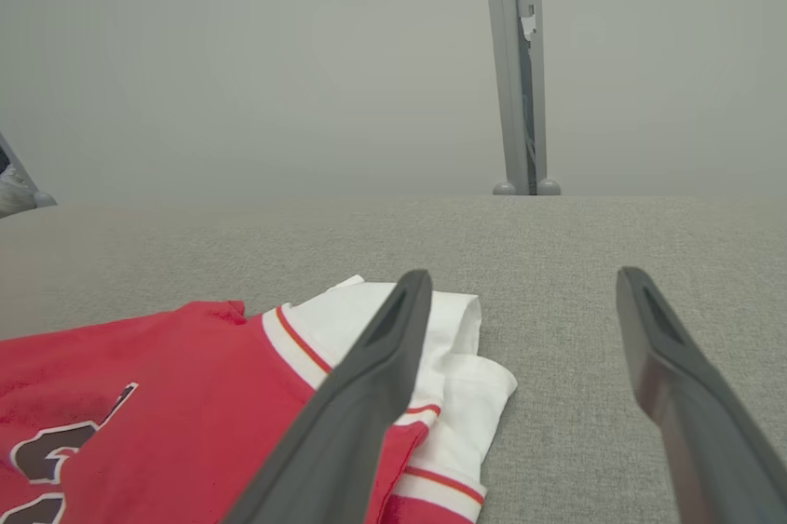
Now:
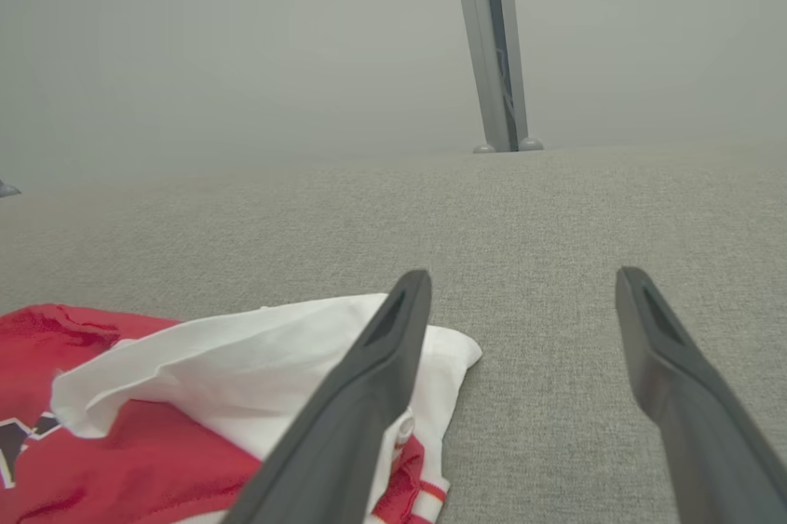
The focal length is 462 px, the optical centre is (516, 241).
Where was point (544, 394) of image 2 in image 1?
[573, 424]
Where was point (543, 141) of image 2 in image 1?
[560, 183]
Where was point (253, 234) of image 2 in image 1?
[302, 260]
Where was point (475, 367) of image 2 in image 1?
[513, 396]
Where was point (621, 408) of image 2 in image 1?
[642, 440]
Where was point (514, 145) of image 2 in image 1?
[533, 186]
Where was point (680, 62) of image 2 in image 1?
[693, 118]
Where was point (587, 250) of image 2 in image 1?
[610, 295]
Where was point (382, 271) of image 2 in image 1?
hidden
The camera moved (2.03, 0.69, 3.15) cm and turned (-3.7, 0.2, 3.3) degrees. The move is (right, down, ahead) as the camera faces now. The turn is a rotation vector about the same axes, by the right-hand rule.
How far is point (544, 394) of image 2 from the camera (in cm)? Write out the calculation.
Match in image 1: (573, 424)
Lens distortion: small
With the camera's turn undone = (573, 424) rotated by (3.7, -0.2, -3.3) degrees = (579, 387)
Parallax in x = 579 − 544 = 35 px
Pixels from centre = 579 − 516 = 63 px
Depth = (focal length × move right − pixels from centre × move ahead) ÷ parallax = (462 × 2.03 − 63 × 3.15) ÷ 35 = (937.86 − 198.45) ÷ 35 = 739.41 ÷ 35 = 21.1 cm
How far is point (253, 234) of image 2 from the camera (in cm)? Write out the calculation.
Match in image 1: (302, 260)
Lens distortion: small
With the camera's turn undone = (302, 260) rotated by (3.7, -0.2, -3.3) degrees = (301, 243)
Parallax in x = 301 − 253 = 48 px
Pixels from centre = 301 − 516 = -215 px
Depth = (focal length × move right − pixels from centre × move ahead) ÷ parallax = (462 × 2.03 − (-215) × 3.15) ÷ 48 = (937.86 − (-677.25)) ÷ 48 = 1615.11 ÷ 48 = 33.6 cm
